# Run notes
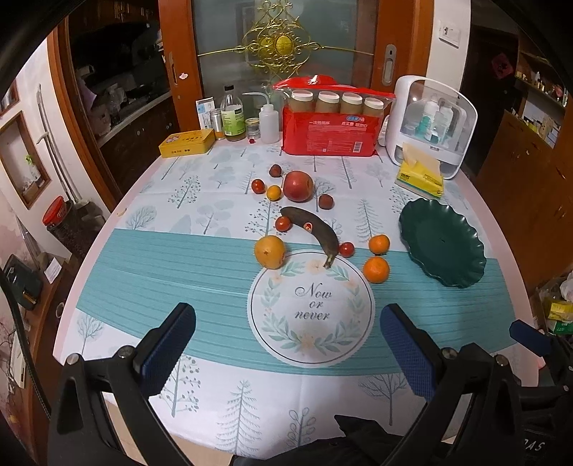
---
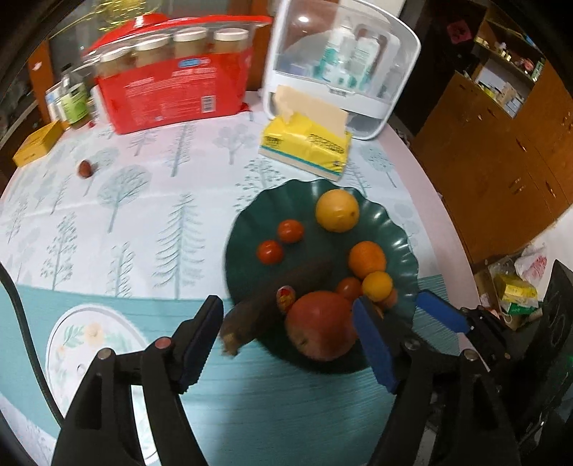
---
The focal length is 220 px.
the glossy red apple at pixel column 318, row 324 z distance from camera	16.5 cm
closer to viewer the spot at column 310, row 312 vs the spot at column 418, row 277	the spot at column 310, row 312
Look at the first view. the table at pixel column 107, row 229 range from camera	44.6 cm
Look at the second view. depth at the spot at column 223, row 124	37.3 cm
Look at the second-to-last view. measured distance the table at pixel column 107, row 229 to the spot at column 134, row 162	119.4 cm
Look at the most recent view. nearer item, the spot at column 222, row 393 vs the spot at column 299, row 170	the spot at column 222, row 393
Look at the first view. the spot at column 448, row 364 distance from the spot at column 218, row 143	79.8 cm
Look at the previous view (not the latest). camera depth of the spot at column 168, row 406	22.6 cm
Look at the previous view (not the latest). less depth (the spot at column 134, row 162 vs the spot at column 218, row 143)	the spot at column 218, row 143
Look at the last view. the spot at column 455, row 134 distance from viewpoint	123.0 cm
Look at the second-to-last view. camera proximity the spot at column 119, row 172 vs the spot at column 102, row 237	the spot at column 102, row 237
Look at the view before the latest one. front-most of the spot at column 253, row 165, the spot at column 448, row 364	the spot at column 448, row 364
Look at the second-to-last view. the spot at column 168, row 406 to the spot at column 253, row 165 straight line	59.0 cm
